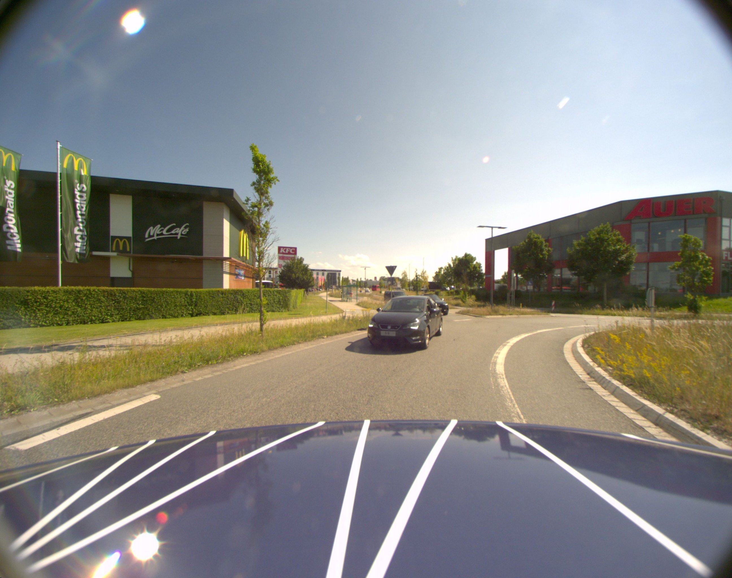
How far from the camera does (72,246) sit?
51.1ft

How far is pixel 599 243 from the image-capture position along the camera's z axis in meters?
25.3

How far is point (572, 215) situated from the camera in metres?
35.1

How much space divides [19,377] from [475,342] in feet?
34.8

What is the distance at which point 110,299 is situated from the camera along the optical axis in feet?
38.3

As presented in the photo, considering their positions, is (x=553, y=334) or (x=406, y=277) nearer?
(x=553, y=334)

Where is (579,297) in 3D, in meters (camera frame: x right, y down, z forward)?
(25.83, 0.66, 31.24)

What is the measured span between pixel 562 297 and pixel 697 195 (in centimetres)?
1563

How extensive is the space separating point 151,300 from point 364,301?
1992 centimetres

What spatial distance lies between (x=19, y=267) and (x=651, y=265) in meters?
61.0

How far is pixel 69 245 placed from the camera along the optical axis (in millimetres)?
15437

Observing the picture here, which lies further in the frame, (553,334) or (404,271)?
(404,271)

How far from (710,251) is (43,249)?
195 ft

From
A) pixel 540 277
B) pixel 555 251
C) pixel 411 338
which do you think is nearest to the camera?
pixel 411 338

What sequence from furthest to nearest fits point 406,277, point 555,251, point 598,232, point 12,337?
point 406,277 → point 555,251 → point 598,232 → point 12,337

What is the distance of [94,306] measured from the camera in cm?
1123

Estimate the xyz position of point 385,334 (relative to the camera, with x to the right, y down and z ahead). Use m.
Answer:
(0.49, 1.19, 7.11)

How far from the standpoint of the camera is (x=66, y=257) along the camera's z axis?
15.3 meters

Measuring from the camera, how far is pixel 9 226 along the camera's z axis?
15163mm

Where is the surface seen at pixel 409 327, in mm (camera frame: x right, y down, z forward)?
(1152, 978, 7065)

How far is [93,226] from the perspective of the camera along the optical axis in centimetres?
1917

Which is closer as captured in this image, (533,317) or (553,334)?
(553,334)

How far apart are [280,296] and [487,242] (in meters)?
46.3
